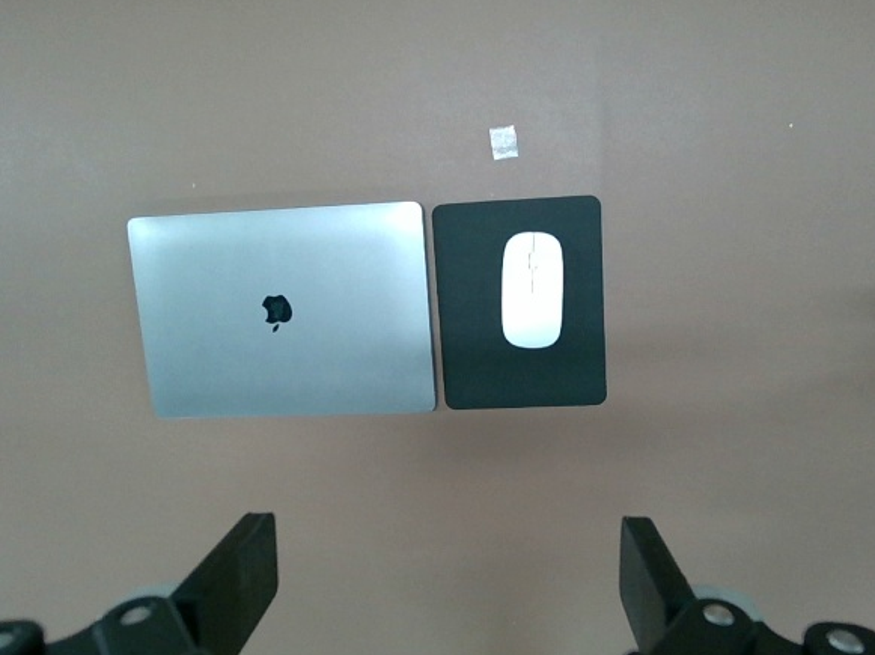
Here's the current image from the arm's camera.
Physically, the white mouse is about four inches in length.
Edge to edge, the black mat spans six inches.
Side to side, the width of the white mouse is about two inches.
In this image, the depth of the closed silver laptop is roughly twenty-three inches.
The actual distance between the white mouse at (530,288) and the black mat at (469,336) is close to three inches.
